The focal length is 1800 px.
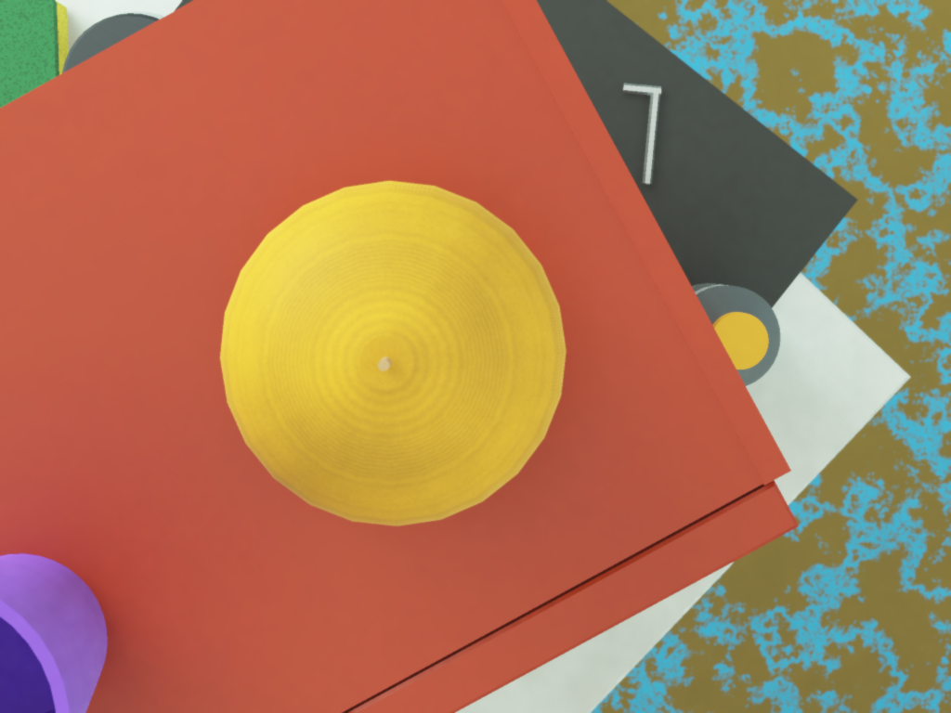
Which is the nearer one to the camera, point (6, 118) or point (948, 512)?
point (6, 118)

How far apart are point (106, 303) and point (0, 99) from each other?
604mm

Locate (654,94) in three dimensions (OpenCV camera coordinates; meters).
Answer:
(0.106, -0.156, 1.070)

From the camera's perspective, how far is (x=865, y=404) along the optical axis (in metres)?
1.085

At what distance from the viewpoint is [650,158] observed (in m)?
1.072

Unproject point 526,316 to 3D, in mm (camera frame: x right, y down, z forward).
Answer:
(12, -9, 416)

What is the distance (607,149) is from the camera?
0.477 meters

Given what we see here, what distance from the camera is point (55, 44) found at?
3.414 ft

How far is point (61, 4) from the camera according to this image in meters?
1.061

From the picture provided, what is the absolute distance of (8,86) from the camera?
104.2 cm

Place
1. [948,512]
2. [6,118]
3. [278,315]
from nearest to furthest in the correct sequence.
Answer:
1. [278,315]
2. [6,118]
3. [948,512]

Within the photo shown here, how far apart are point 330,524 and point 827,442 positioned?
2.143 ft

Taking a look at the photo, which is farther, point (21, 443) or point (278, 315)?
point (21, 443)

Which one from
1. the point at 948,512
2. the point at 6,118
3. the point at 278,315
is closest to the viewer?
the point at 278,315

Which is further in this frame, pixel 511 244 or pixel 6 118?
pixel 6 118

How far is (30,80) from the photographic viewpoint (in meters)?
1.041

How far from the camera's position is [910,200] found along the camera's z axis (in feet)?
5.944

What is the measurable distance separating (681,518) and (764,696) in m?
1.411

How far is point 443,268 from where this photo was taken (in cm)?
40.8

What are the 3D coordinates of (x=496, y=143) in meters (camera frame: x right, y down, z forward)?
(0.006, -0.057, 0.478)

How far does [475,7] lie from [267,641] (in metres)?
0.178

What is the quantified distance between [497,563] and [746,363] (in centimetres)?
48.5

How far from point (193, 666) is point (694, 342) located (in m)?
0.160
